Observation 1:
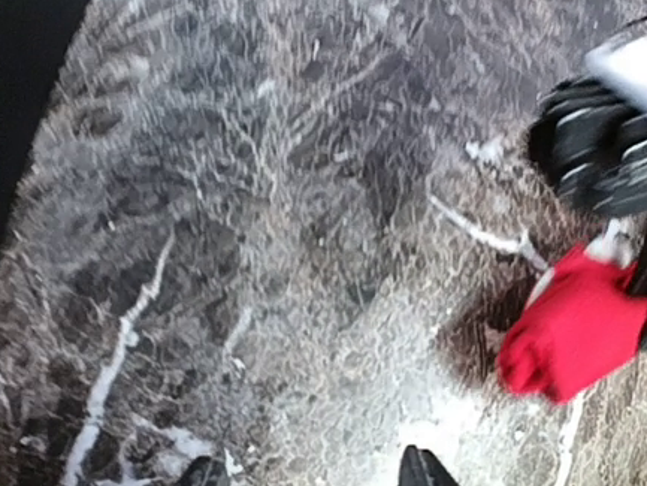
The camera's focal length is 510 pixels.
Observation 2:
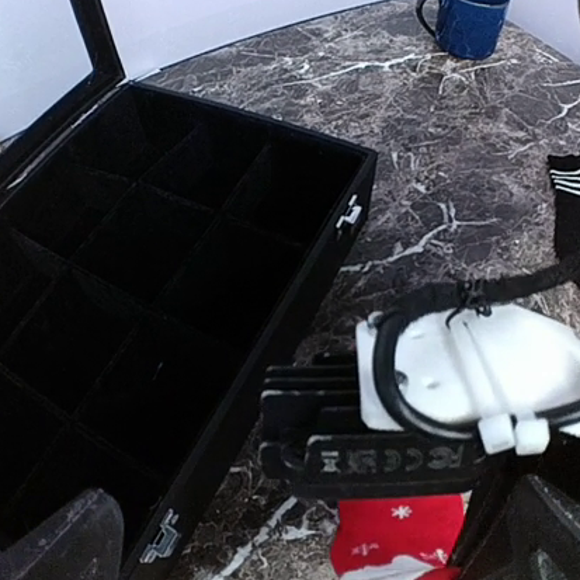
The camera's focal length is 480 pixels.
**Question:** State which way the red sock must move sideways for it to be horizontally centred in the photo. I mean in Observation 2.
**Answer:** Left

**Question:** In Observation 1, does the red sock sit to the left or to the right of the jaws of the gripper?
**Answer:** Right

